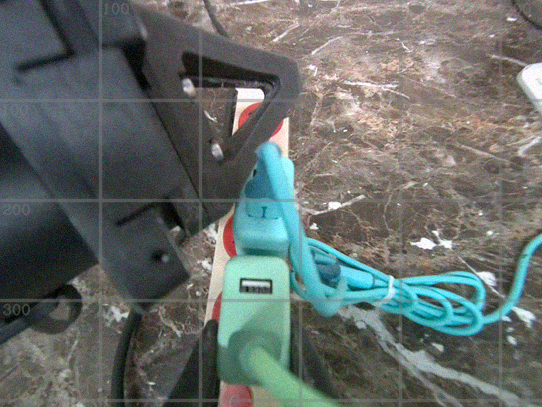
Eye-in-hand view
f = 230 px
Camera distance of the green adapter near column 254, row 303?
8 cm
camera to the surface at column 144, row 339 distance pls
15 cm
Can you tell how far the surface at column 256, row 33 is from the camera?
28 cm
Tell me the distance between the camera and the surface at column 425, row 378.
13 cm
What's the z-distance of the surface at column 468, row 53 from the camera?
23 cm
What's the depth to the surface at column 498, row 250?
16 cm
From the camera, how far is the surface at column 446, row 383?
13 cm
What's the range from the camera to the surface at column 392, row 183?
18 cm
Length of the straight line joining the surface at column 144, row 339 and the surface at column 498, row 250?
24 cm
